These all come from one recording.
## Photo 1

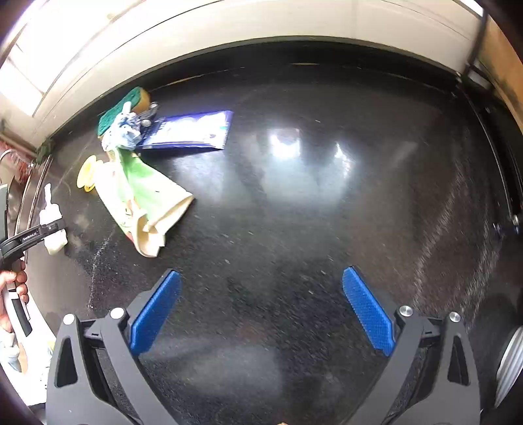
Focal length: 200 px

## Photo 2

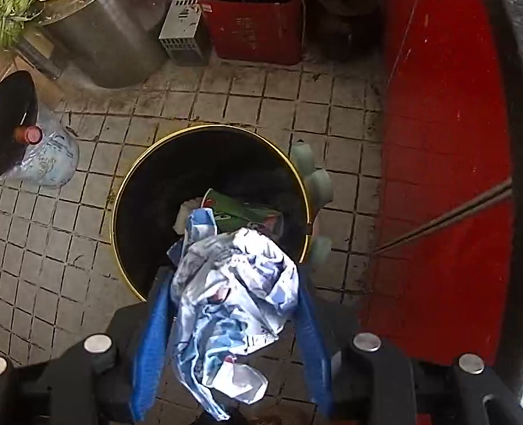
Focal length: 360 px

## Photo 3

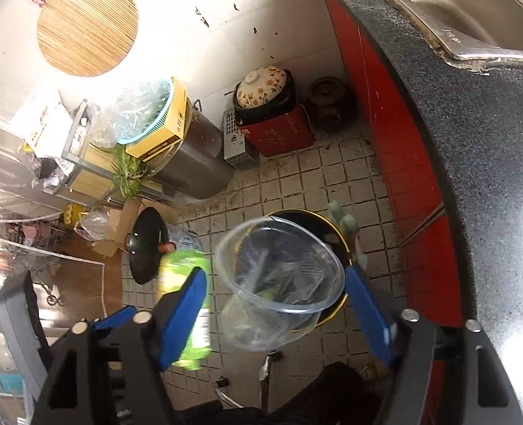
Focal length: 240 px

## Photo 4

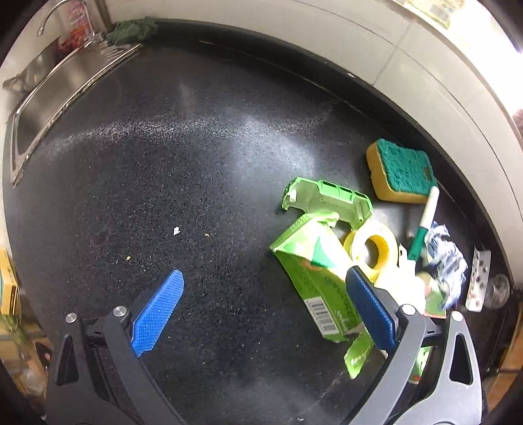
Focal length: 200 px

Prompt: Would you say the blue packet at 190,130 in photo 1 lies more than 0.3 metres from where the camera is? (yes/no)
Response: No

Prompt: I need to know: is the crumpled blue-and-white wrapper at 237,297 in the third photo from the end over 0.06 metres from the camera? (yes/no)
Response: Yes

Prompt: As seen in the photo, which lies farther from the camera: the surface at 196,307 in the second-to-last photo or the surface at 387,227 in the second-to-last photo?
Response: The surface at 387,227 in the second-to-last photo is further away.

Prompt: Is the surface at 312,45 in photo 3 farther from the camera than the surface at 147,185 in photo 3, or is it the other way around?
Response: The surface at 147,185 in photo 3.

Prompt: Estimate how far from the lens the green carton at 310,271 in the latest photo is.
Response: The depth is 0.135 metres.

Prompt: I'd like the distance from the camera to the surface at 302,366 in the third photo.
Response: 0.819 metres or so.

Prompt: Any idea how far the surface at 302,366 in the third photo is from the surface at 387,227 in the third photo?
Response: I get 0.661 metres.

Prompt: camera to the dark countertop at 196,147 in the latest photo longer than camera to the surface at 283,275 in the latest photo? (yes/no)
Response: Yes

